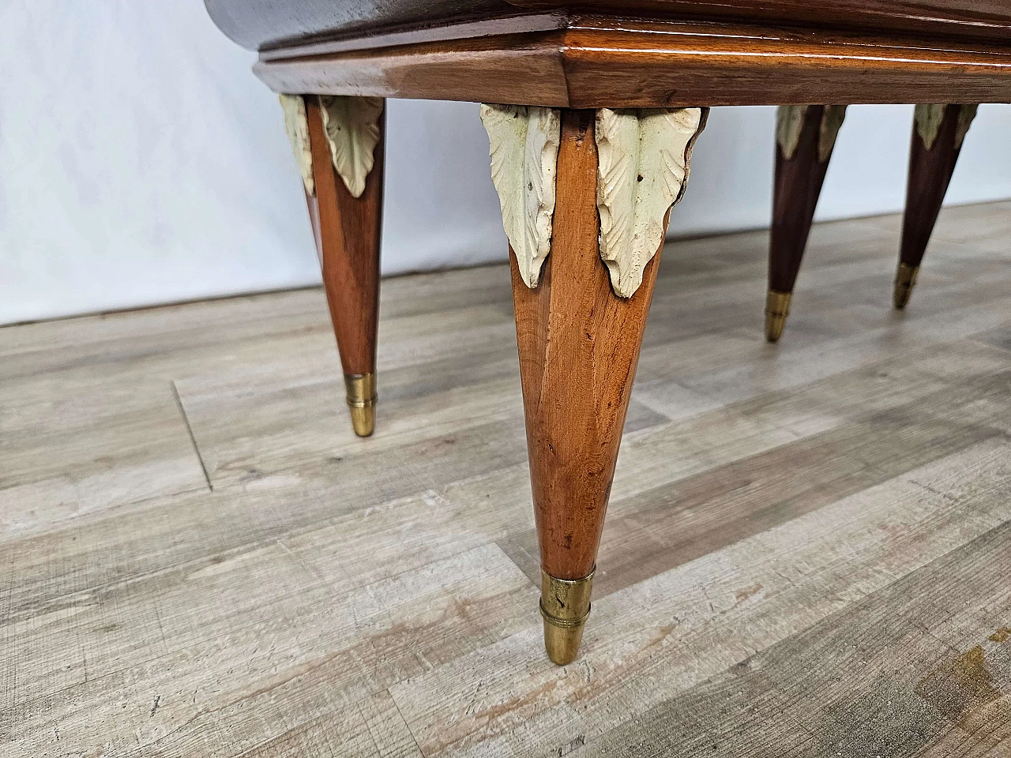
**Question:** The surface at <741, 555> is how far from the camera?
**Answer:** Roughly 723 millimeters

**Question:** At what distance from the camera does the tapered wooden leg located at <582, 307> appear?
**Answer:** Roughly 511 millimeters

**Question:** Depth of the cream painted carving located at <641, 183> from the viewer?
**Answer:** Roughly 495 millimeters

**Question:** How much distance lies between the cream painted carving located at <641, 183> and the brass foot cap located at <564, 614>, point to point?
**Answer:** Roughly 254 millimeters

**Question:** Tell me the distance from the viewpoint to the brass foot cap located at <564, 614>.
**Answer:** Roughly 600 millimeters

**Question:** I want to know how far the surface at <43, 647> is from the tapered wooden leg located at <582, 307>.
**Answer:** Roughly 392 millimeters

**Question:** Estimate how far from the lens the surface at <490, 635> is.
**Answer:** Roughly 641 millimeters

